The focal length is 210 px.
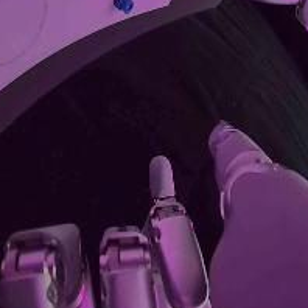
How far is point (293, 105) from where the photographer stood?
1747 mm

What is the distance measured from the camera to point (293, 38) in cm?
223.8

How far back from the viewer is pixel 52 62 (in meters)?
0.266

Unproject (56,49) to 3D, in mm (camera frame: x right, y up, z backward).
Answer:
(-119, 101, -240)

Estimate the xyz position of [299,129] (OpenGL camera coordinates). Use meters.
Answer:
(1.300, 0.232, -1.621)

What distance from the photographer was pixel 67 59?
0.294m

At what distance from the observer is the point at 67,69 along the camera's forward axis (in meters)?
0.306

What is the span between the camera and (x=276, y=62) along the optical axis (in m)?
1.905

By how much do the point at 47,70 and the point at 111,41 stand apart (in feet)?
0.428

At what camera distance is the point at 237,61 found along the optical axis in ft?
4.594

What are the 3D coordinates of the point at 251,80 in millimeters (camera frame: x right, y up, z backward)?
(689, 466, -1435)

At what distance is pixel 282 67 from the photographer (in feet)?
6.409

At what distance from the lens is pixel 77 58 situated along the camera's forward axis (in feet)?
1.019
